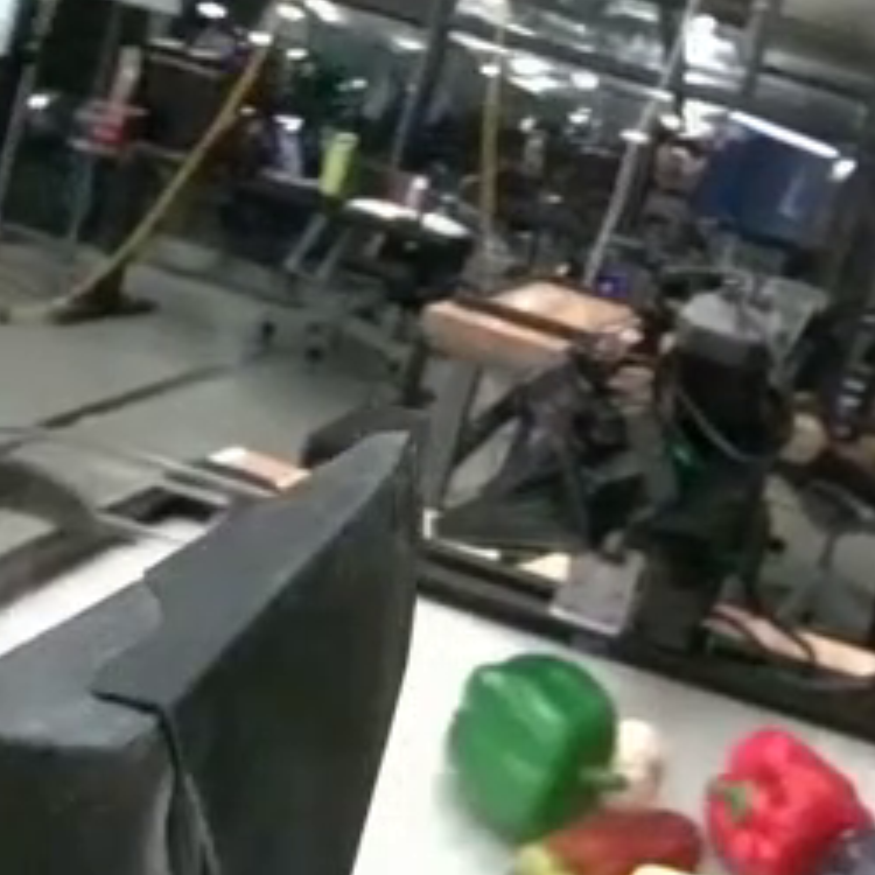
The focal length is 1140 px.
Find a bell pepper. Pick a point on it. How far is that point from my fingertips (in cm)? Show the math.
Where the fingertips would meet: pixel (701, 492), depth ≈ 11.0 cm
Bell pepper: pixel (533, 722), depth ≈ 52.7 cm
Forward = object depth − fingertip depth = 52.7 − 11.0 = 41.7 cm
Right of the fingertips ≈ -3.9 cm
Down from the fingertips ≈ 18.1 cm
Distance = √(forward² + right² + down²) = √(41.7² + (-3.9)² + 18.1²) = 45.6 cm
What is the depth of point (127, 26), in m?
4.39
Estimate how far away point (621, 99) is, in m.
4.48
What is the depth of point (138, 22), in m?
4.39
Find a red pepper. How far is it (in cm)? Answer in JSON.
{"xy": [782, 796], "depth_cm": 54.6}
